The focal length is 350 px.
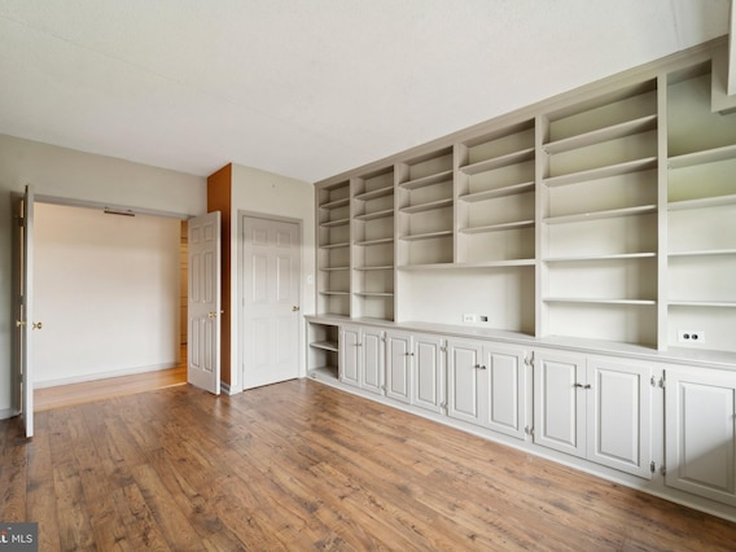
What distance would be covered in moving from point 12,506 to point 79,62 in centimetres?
276

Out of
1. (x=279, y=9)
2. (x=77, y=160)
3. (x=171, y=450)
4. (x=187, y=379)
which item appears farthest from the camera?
(x=187, y=379)

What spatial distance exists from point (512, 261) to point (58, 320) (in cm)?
557

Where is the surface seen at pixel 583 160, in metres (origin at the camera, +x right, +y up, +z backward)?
(1.76, 0.95, -2.93)

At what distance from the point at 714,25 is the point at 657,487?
2.75m

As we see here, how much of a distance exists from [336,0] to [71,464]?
3501 mm

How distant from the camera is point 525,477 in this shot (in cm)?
245

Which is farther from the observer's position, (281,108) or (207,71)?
(281,108)

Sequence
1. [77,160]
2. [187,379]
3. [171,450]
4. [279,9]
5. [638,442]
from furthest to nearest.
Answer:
[187,379] > [77,160] > [171,450] > [638,442] > [279,9]

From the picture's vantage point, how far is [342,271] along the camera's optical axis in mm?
5112

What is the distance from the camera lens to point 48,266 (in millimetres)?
4541

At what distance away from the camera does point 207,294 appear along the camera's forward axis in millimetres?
4321

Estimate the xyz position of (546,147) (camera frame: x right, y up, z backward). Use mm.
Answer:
(1452, 1053, -2920)

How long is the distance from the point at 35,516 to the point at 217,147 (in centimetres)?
321

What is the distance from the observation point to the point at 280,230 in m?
4.73

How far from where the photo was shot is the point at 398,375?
12.3 ft

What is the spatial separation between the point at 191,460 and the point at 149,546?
877mm

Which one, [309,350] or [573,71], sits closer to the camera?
[573,71]

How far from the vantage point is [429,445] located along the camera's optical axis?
2.93 m

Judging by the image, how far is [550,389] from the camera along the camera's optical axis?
270 cm

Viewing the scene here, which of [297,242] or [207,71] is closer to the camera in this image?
[207,71]

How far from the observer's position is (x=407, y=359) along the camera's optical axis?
3.68 m

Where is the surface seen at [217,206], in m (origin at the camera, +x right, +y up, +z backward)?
(-1.92, 0.88, -4.47)
